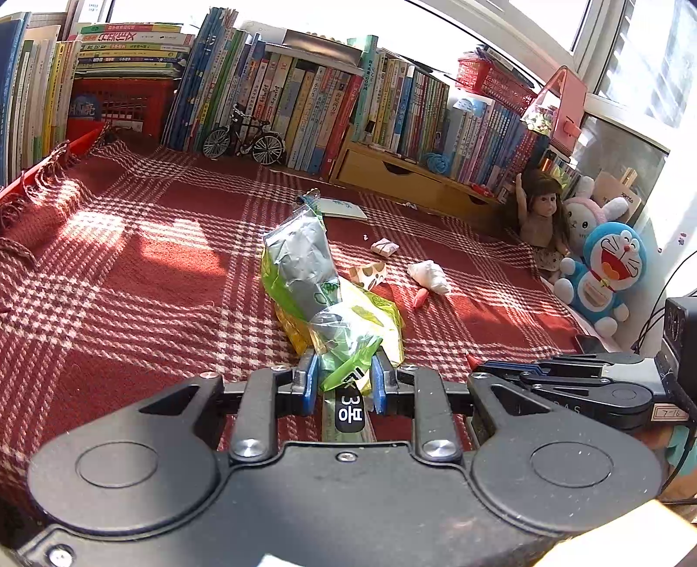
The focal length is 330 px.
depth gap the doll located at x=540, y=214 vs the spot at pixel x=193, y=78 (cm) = 20.5
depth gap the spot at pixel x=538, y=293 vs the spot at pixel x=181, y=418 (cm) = 51.3
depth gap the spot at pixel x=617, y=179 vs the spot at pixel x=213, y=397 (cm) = 56.1
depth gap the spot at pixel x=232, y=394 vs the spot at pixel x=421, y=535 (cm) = 5.2
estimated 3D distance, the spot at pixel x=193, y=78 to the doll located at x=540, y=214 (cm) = 80.9
